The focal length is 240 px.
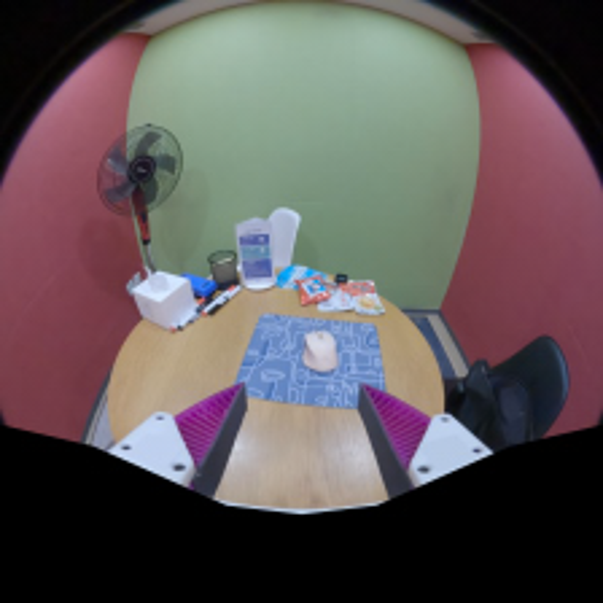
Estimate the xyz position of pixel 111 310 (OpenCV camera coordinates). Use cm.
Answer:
(-126.6, 6.8, 117.7)

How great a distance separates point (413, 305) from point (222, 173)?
168.6cm

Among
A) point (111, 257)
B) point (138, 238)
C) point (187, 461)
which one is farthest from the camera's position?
point (138, 238)

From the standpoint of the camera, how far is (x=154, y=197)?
2.917ft

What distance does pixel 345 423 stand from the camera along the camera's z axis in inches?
14.81

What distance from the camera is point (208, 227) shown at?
1.40 meters

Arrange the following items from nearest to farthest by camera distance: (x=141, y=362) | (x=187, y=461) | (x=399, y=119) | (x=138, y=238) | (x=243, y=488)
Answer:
1. (x=187, y=461)
2. (x=243, y=488)
3. (x=141, y=362)
4. (x=399, y=119)
5. (x=138, y=238)

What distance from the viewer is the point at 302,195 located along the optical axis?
129.3 centimetres

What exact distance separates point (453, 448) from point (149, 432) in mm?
129

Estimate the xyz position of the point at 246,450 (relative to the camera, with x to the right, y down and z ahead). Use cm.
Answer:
(-9.2, 24.9, 32.5)

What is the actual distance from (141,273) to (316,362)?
1686mm

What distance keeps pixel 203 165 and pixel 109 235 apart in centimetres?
76.1

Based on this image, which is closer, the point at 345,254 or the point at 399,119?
the point at 399,119

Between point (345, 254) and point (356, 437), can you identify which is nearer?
point (356, 437)

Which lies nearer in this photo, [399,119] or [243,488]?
[243,488]

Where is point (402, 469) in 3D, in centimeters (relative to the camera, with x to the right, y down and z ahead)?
(3.8, 6.3, 6.4)

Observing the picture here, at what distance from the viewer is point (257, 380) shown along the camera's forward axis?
1.457 ft

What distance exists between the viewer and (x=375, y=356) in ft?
1.66

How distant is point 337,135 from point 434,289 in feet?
4.37

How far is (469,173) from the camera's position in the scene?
1.09 m

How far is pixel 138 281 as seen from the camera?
1473mm

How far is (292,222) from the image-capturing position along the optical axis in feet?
3.47

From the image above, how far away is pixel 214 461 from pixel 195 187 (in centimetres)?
152.0
